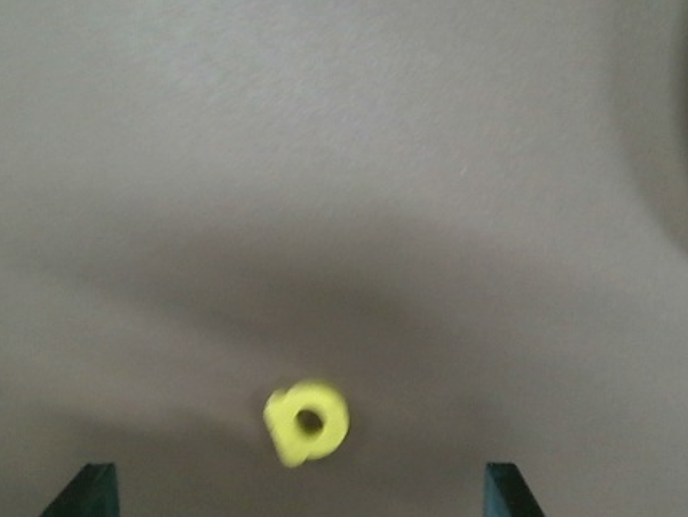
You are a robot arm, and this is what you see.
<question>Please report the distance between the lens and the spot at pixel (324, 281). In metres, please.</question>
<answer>0.211</answer>
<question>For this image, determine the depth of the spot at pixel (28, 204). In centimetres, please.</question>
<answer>20.0</answer>
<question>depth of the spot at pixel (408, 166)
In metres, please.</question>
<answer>0.206</answer>
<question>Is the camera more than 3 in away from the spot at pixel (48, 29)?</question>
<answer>yes</answer>
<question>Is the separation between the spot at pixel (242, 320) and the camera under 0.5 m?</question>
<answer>yes</answer>
